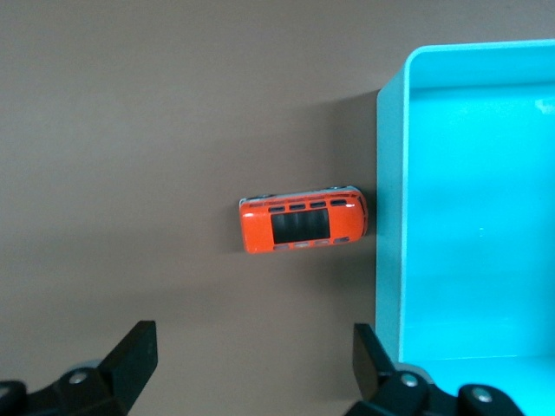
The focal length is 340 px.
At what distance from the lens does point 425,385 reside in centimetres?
10.2

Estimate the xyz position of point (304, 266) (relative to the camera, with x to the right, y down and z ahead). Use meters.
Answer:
(0.027, 0.060, 0.356)

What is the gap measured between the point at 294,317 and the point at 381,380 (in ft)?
0.860

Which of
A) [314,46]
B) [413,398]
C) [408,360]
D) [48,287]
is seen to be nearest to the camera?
[413,398]

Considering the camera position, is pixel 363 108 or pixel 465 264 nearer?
pixel 363 108

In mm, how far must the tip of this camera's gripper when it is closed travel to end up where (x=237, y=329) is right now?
219

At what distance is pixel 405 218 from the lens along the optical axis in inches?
9.74

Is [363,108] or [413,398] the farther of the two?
[363,108]

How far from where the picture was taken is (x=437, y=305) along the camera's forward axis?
36.9 centimetres

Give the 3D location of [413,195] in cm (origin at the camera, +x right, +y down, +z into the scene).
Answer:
(13.8, -1.4, 34.6)

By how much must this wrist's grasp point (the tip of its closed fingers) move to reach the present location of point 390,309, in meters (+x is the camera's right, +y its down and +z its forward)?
(0.106, 0.026, 0.123)

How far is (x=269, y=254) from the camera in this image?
35.3 centimetres

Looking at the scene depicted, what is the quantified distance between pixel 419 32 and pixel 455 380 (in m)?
0.354

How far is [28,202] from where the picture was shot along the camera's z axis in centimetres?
33.8

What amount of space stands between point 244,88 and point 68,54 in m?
0.167

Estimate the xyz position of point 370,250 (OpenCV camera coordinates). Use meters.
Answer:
(0.096, 0.044, 0.354)

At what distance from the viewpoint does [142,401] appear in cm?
38.3

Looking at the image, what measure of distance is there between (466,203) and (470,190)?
0.014 meters

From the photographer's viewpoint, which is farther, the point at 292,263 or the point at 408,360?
the point at 408,360

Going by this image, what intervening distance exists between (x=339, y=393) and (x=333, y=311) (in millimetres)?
103

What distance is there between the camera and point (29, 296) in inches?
14.02

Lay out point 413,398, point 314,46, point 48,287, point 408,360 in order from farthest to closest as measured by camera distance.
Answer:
point 408,360, point 48,287, point 314,46, point 413,398

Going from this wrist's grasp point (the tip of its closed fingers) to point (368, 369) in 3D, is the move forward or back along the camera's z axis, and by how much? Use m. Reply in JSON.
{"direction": "back", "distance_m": 0.042}

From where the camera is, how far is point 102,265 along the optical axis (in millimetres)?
351

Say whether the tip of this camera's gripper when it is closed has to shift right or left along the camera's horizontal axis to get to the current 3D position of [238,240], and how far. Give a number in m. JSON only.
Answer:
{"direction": "left", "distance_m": 0.032}

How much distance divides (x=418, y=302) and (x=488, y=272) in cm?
8.2

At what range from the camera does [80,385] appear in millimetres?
102
